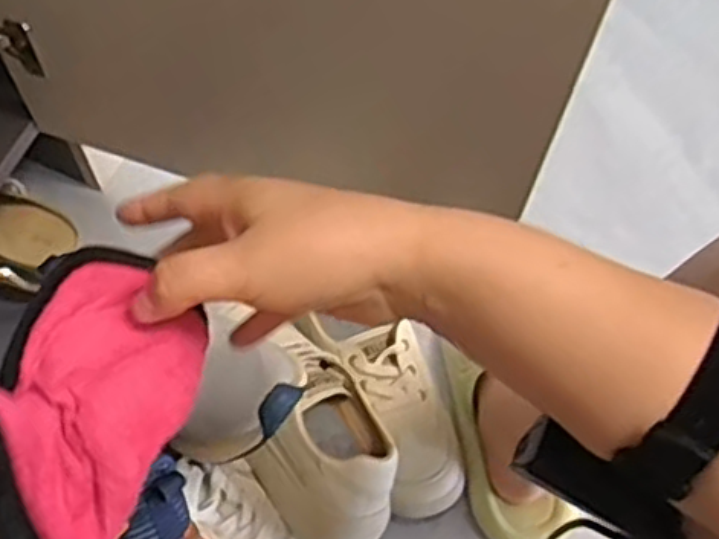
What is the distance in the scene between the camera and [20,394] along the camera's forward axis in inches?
14.28

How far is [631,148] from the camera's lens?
3.165ft

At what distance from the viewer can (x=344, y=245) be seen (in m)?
0.344

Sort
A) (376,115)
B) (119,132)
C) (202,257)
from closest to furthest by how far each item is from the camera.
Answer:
(202,257)
(376,115)
(119,132)

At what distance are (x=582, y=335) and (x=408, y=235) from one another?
0.072 meters

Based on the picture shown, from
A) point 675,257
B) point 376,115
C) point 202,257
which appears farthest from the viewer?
point 675,257

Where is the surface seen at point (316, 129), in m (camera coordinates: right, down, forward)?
(-0.035, -0.105, 0.683)

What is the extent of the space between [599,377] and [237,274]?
14.0 cm

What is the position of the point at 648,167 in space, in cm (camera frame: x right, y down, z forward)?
(29.2, -10.3, 96.0)

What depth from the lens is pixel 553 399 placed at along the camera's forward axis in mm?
346

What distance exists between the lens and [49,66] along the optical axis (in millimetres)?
688

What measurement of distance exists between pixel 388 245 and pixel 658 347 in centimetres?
10.2

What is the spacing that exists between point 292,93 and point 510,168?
0.168 meters

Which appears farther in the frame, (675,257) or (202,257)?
(675,257)

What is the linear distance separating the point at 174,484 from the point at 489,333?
0.336 m

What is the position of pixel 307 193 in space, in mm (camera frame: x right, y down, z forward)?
(-22, -30, 356)

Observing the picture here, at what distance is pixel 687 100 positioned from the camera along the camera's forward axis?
1000 mm

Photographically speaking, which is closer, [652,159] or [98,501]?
[98,501]

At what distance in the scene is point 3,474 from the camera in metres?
0.330

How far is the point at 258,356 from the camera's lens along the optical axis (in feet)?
2.092

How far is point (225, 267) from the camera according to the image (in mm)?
349

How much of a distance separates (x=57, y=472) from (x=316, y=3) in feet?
1.226
